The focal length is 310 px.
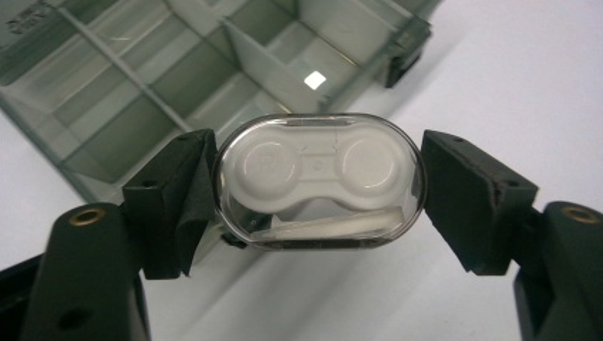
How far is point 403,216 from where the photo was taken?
0.277ft

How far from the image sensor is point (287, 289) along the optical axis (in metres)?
0.15

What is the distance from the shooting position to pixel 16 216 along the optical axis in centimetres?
16.3

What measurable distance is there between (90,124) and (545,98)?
261mm

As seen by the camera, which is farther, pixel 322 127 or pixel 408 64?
pixel 408 64

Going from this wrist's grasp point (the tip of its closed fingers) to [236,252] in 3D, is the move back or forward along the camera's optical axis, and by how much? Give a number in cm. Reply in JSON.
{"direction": "forward", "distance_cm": 5.0}

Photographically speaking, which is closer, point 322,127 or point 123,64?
point 322,127

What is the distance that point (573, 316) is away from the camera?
0.05m

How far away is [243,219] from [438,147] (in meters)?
0.06

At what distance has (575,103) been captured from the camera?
176 millimetres

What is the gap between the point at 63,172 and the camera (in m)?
0.12

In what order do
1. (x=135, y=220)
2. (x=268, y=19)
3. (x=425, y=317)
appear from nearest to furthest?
(x=135, y=220), (x=425, y=317), (x=268, y=19)

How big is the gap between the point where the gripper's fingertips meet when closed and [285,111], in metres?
0.07

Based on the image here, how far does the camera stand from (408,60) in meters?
0.16

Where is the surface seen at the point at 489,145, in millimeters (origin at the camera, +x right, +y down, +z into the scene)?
(104, -14, 170)

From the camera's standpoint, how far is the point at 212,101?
0.18 meters

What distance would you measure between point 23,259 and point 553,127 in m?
0.29

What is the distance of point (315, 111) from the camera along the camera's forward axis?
0.455ft

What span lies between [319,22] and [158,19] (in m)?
0.10

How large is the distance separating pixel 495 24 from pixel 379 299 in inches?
7.02

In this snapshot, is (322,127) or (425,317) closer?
(322,127)

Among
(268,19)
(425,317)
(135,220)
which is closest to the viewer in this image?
(135,220)

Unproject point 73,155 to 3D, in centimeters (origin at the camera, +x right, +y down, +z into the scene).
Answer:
(-9.5, -0.6, 12.8)

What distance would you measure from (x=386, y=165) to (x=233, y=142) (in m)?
0.04

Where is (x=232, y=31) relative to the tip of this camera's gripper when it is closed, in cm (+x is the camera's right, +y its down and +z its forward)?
(-3.7, -6.0, 3.6)

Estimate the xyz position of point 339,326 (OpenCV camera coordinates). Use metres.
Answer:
(0.018, 0.075, 0.148)

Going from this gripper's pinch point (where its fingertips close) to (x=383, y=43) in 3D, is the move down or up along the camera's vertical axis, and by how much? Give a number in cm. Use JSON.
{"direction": "up", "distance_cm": 5.3}
